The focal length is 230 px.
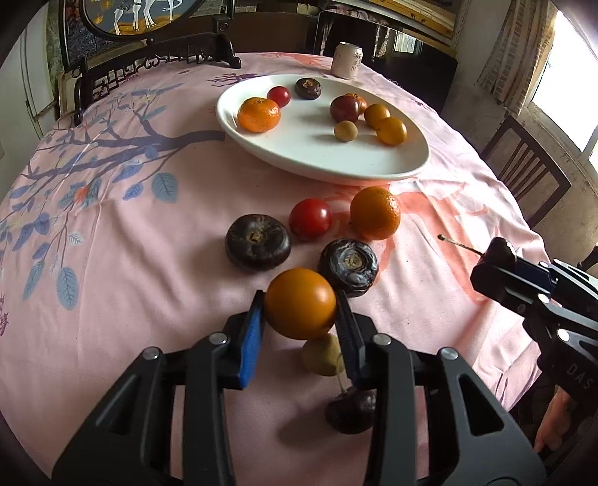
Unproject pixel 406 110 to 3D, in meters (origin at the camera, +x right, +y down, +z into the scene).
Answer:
(0.211, -0.250, 0.368)

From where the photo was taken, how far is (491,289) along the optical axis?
95 millimetres

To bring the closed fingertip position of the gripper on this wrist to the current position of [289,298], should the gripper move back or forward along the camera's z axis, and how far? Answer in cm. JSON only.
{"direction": "back", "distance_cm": 2.9}

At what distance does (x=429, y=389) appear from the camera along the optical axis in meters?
0.060

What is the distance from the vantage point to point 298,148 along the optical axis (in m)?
0.223

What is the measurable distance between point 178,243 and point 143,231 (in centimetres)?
3.5

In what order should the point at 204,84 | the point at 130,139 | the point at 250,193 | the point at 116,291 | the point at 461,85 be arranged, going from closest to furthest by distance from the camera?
1. the point at 116,291
2. the point at 250,193
3. the point at 130,139
4. the point at 204,84
5. the point at 461,85

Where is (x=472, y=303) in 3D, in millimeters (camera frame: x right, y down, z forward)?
(154, 59, 155)

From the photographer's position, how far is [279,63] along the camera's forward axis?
1.471 ft

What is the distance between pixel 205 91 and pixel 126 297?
1.037ft

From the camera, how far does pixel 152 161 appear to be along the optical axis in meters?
0.193

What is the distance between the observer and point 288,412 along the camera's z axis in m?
0.100

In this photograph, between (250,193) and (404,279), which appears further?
(250,193)

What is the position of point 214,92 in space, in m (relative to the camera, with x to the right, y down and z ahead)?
(-0.129, -0.220, 0.283)

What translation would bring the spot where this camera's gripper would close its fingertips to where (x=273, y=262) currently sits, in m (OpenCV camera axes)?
(-0.015, -0.020, 0.006)

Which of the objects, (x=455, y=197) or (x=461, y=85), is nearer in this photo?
(x=455, y=197)

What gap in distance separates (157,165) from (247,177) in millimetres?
98

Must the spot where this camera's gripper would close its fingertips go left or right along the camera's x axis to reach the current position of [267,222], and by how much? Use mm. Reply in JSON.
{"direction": "left", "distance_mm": 20}

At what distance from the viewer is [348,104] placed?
24.4 centimetres

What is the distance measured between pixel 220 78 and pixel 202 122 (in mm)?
193

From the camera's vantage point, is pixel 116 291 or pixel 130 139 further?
pixel 130 139

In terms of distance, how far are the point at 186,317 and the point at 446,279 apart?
201 mm

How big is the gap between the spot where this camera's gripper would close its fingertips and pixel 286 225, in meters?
0.061

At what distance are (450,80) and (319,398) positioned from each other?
1.730 m

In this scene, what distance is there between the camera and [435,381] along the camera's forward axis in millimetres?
59

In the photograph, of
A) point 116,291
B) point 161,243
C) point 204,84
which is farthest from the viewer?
point 204,84

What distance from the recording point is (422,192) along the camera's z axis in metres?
0.224
